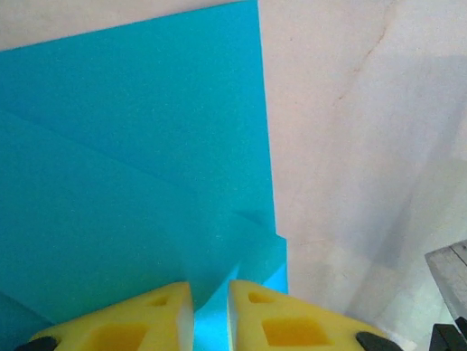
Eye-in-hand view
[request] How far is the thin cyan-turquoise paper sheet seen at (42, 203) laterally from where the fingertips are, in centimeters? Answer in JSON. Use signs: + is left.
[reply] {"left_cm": 2.9}
